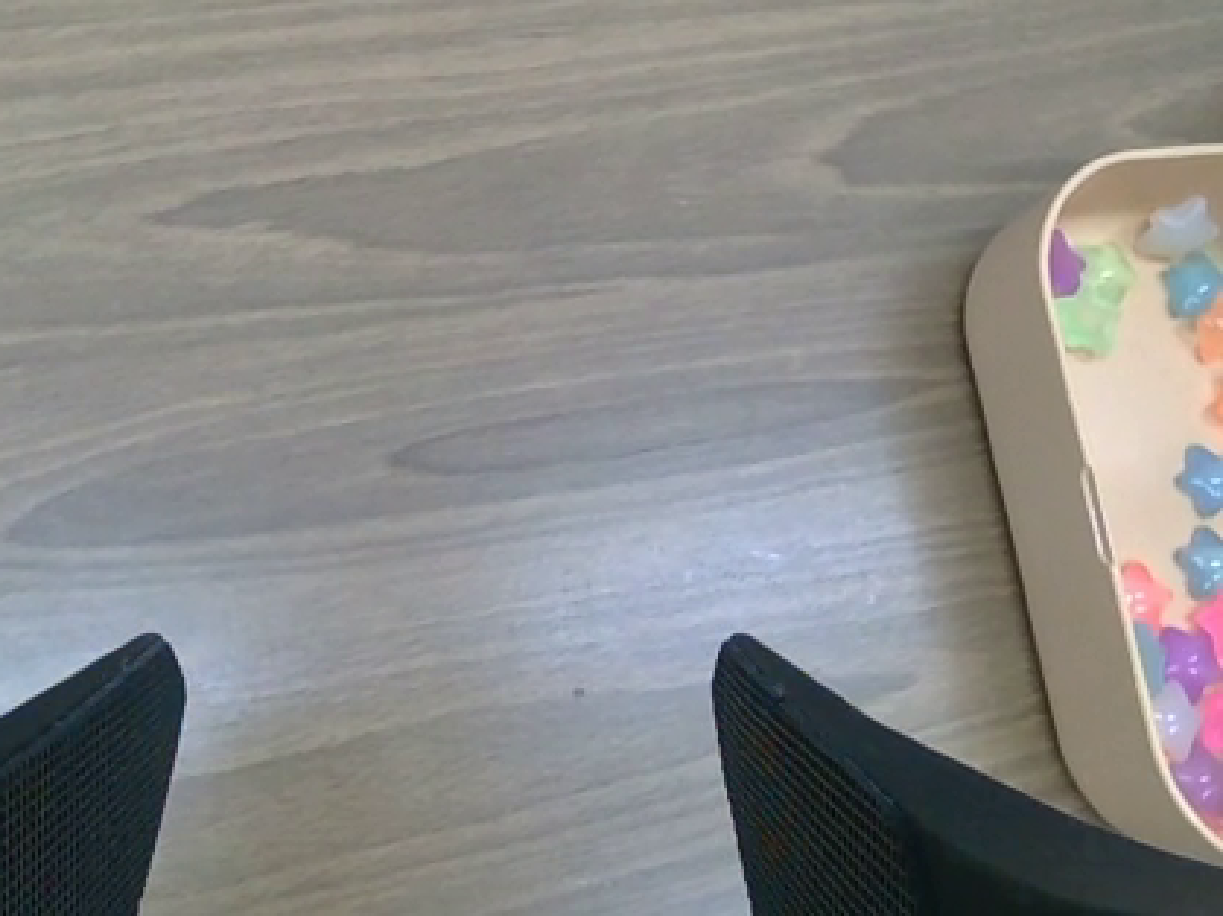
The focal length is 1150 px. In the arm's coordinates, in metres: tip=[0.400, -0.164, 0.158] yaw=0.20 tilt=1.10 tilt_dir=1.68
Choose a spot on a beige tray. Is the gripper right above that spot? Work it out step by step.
Beige tray: pixel (1113, 406)
Going straight down, the gripper lands at: (362, 718)
Offset right in the picture ≈ 0.215 m
Offset up in the picture ≈ 0.089 m
Picture right, in the arm's axes = (cos(yaw), sin(yaw)) = (cos(0.20), sin(0.20)) = (0.980, 0.199)
Picture up, in the arm's axes = (-sin(yaw), cos(yaw)) = (-0.199, 0.980)
Move = offset right × picture right + offset up × picture up = 0.215 × (0.980, 0.199) + 0.089 × (-0.199, 0.980) = (0.193, 0.130) m
Target = tip + move = (0.400, -0.164) + (0.193, 0.130) = (0.593, -0.034) m
Distance to move = √(0.193² + 0.130²) = 0.233 m
Lined up (within 0.02 m)? 0.233 ≥ 0.02, so no
